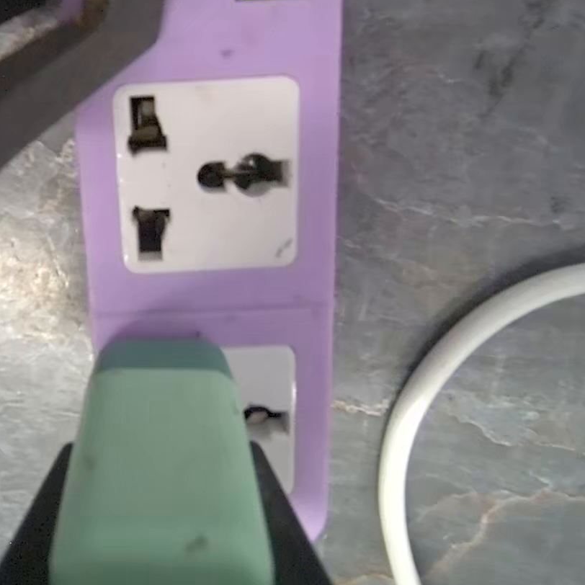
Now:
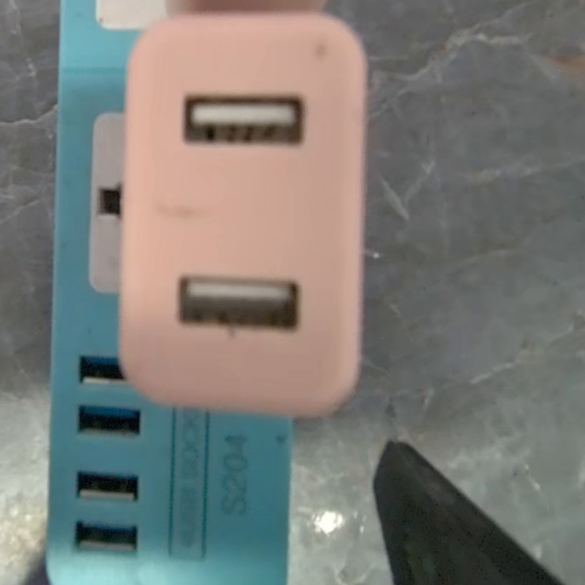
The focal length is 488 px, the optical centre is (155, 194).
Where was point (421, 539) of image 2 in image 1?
on the gripper
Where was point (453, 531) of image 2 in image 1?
on the gripper
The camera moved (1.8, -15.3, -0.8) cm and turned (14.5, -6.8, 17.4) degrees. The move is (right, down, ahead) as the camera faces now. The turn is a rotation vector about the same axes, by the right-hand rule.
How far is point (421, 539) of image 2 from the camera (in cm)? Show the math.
In image 1: it moves with the camera, so can't triangulate
Depth by eye ≈ 7.9 cm
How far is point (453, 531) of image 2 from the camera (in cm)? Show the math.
In image 1: it moves with the camera, so can't triangulate
Depth by eye ≈ 7.1 cm
